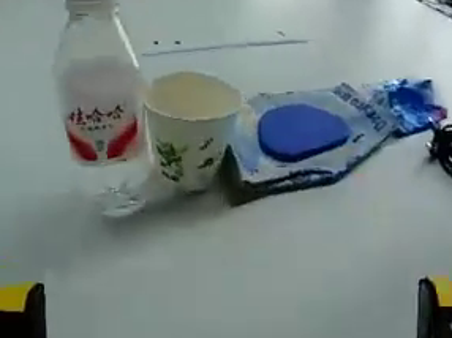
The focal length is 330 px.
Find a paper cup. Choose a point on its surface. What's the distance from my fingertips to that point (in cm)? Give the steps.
Where the fingertips would meet: at (224, 267), depth ≈ 12.4 cm
Paper cup: at (192, 106), depth ≈ 25.7 cm
Ahead = object depth − fingertip depth = 25.7 − 12.4 = 13.3 cm
Right of the fingertips ≈ -2.8 cm
Down from the fingertips ≈ -7.5 cm
Total distance = √(ahead² + right² + down²) = √(13.3² + (-2.8)² + (-7.5)²) = 15.5 cm
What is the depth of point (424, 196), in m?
0.295
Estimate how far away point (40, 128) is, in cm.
31.5
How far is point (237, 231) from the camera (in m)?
0.249
